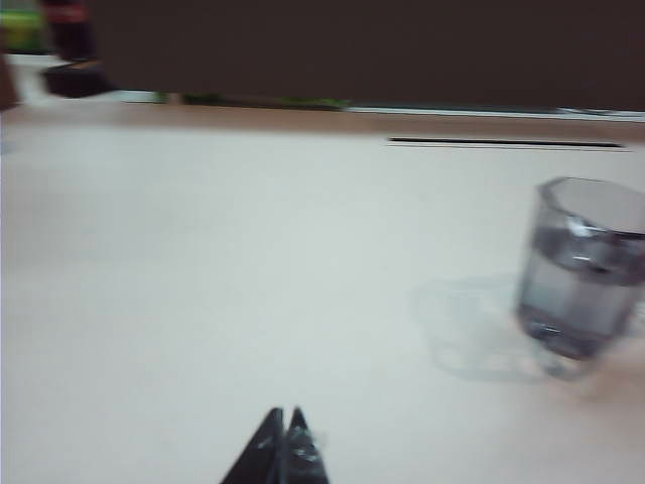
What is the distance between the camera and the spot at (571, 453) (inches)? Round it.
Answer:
10
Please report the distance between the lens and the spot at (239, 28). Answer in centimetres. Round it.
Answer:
69
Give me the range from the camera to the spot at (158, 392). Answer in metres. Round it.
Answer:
0.27
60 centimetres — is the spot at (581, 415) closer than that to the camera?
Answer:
Yes.
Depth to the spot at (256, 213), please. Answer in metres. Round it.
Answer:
0.47
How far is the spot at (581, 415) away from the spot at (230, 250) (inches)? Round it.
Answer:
11
